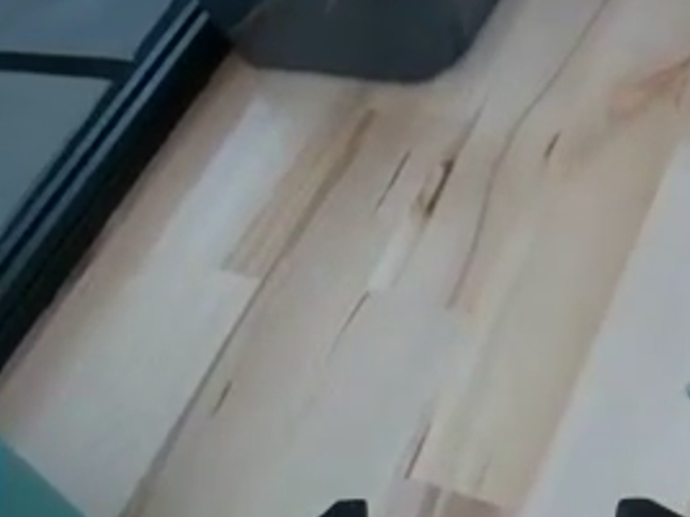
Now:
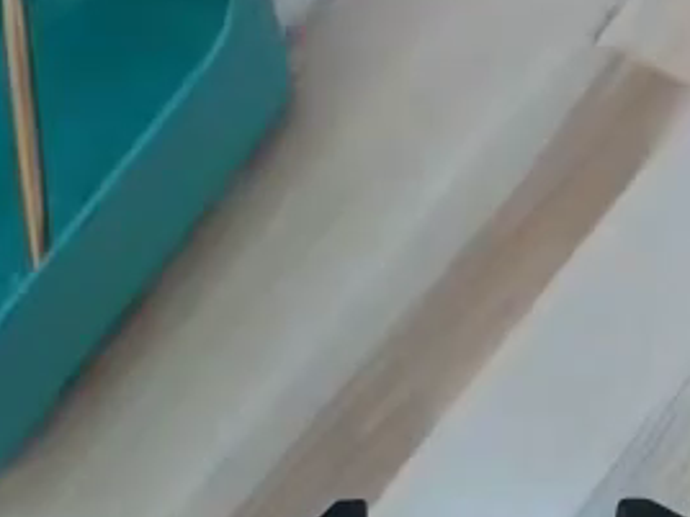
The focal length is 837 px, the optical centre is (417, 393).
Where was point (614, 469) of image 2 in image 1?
out of view
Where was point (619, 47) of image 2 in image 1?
[432, 480]
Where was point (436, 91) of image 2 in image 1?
out of view
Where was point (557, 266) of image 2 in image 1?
out of view
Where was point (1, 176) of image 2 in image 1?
out of view
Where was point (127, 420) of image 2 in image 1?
out of view
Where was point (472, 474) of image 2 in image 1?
out of view
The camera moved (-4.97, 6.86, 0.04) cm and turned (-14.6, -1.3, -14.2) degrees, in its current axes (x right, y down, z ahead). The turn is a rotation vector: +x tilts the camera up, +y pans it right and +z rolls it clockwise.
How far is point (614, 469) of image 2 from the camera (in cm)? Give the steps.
In image 1: out of view, so can't triangulate
Depth ~ 21.2 cm
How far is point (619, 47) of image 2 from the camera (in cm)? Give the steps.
In image 1: (432, 480)
Lens distortion: small
Without the rotation = (432, 480) rotated by (14.6, 1.3, 14.2) degrees = (456, 271)
Parallax in y = 271 - 47 = 224 px
Pixels from centre = 271 - 393 = -122 px
Depth = (focal length * move down - pixels from centre * move ahead) / parallax = (837 * 6.86 - (-122) * 0.04) / 224 = (5741.82 - (-4.88)) / 224 = 5746.7 / 224 = 25.7 cm
